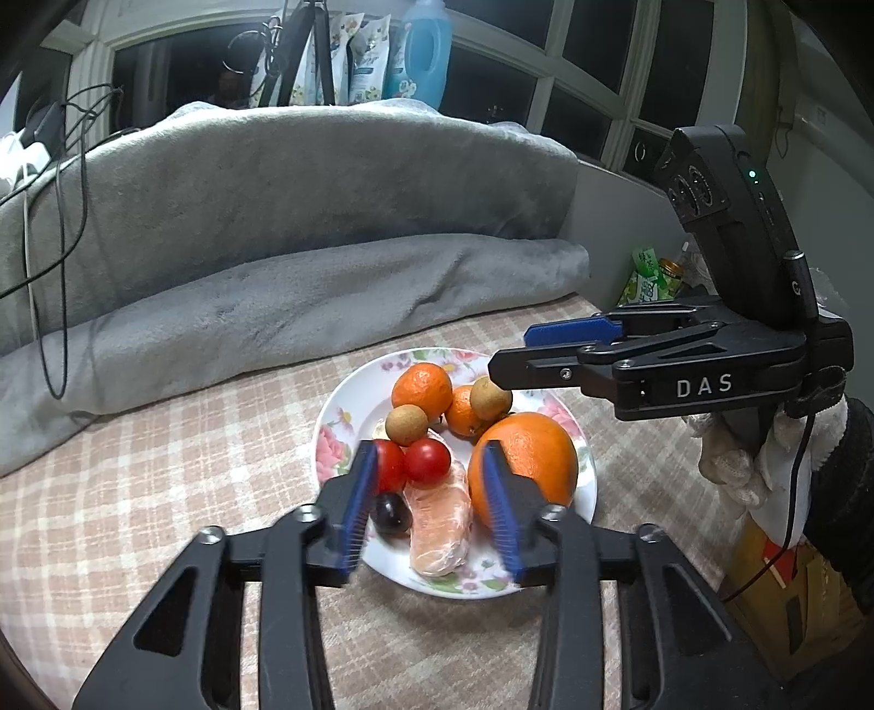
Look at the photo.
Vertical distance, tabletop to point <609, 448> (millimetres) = 0
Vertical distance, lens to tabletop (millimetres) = 198
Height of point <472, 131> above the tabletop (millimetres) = 190
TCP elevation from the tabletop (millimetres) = 86
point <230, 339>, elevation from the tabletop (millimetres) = 39
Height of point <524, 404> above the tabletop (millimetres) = 22
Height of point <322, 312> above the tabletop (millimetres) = 34
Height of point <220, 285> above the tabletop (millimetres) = 72
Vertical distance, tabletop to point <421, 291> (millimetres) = 37
